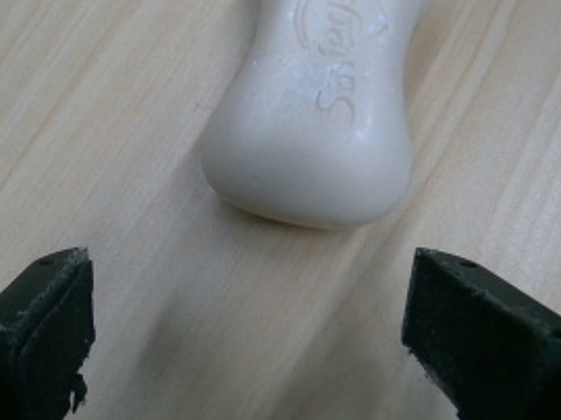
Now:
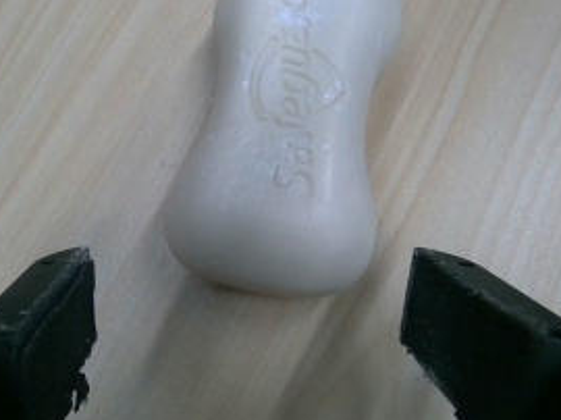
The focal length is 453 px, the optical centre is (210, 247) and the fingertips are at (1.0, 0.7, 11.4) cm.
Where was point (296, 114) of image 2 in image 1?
[339, 44]
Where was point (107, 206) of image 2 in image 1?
[140, 143]
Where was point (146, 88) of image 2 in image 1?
[183, 34]
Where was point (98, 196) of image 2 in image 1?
[132, 133]
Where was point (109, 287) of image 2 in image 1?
[138, 222]
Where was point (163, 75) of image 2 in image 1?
[200, 23]
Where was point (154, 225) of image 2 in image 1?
[188, 162]
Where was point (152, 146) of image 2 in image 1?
[187, 88]
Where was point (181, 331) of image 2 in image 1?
[208, 267]
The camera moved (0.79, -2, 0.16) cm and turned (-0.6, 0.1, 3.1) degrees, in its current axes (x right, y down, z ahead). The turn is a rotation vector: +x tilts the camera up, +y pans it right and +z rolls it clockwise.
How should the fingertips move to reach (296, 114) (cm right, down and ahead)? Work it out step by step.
Match in image 1: (339, 44)
Lens distortion: small
With the camera's turn undone = (339, 44) rotated by (0.6, -0.1, -3.1) degrees = (327, 32)
Parallax in y = 32 - 114 = -82 px
Pixels from centre = 32 - 247 = -215 px
Depth = (focal length × move down - pixels from centre × move ahead) / parallax = (453 × (-2) - (-215) × 0.16) / (-82) = (-906 - (-34.4)) / (-82) = -871.6 / (-82) = 10.6 cm
Right of the camera = (x - centre x) × depth / focal length = (296 - 210) × 10.6 / 453 = 2.0 cm
Down from the camera = (y - centre y) × depth / focal length = (114 - 247) × 10.6 / 453 = -3.1 cm
Offset = (right, down, depth) - fingertips = (2.0, -3.1, 10.6) - (1.0, 0.7, 11.4) = (1.0, -3.8, -0.8) cm
Between the fingers? no
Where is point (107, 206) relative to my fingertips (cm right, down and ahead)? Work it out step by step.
Match in image 1: (140, 143)
Lens distortion: small
With the camera's turn undone = (140, 143) rotated by (0.6, -0.1, -3.1) degrees = (133, 142)
Parallax in y = 142 - 206 = -64 px
Pixels from centre = 142 - 247 = -105 px
Depth = (focal length × move down - pixels from centre × move ahead) / parallax = (453 × (-2) - (-105) × 0.16) / (-64) = (-906 - (-16.8)) / (-64) = -889.2 / (-64) = 13.9 cm
Right of the camera = (x - centre x) × depth / focal length = (107 - 210) × 13.9 / 453 = -3.2 cm
Down from the camera = (y - centre y) × depth / focal length = (206 - 247) × 13.9 / 453 = -1.3 cm
Offset = (right, down, depth) - fingertips = (-3.2, -1.3, 13.9) - (1.0, 0.7, 11.4) = (-4.2, -2.0, 2.5) cm
Between the fingers? no
